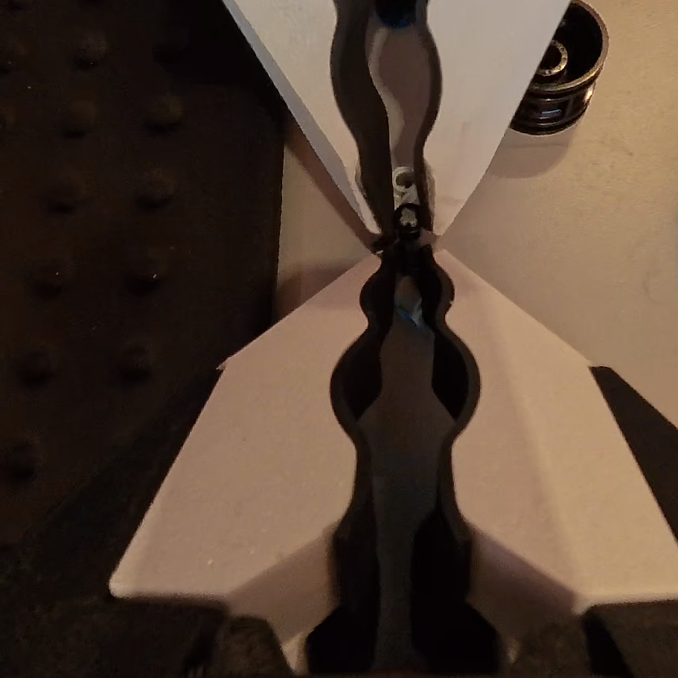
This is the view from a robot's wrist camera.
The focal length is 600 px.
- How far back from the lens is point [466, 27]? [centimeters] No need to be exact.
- Point [466, 27] sits about 9 cm away.
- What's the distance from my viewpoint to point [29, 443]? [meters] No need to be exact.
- The depth is 0.15 m.
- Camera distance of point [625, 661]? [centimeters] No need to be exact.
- Looks like 6 cm.
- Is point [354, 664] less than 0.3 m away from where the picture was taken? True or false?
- true
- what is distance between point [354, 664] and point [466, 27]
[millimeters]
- About 132 mm apart.
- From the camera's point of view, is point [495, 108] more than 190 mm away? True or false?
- false
